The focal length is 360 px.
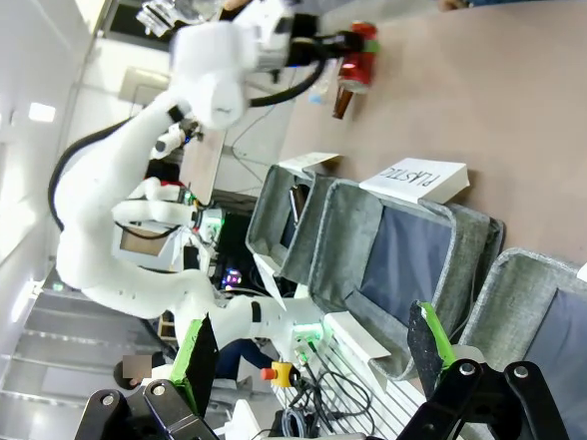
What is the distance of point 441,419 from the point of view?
74 mm

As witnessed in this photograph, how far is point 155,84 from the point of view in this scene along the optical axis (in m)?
5.13

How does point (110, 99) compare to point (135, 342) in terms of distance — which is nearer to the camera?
point (135, 342)

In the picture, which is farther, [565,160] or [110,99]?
[110,99]

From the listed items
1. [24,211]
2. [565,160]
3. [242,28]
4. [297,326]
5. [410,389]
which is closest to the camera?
[565,160]

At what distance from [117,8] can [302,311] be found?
5921 mm

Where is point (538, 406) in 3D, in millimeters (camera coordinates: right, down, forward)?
(66, 49, 72)

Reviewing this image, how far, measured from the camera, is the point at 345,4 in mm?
2539

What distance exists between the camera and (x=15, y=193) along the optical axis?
3.07 m

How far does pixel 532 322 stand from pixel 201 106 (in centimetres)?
53.0

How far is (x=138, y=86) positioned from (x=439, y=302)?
572.3cm

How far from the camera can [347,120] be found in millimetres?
780

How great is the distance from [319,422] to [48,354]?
3.63 metres

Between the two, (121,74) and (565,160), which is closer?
(565,160)

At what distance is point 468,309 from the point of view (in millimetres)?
404

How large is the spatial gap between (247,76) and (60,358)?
393.2cm

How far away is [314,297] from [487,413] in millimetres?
546

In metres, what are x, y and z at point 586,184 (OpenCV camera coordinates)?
(0.328, -0.044, 0.312)

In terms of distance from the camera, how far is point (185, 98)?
1.722 feet

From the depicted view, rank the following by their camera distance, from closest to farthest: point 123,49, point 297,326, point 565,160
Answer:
point 565,160
point 297,326
point 123,49

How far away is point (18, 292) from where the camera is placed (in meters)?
3.34

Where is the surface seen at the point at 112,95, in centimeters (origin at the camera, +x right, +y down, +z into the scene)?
(-275.5, -192.1, 485.3)

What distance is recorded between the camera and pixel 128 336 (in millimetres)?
3920
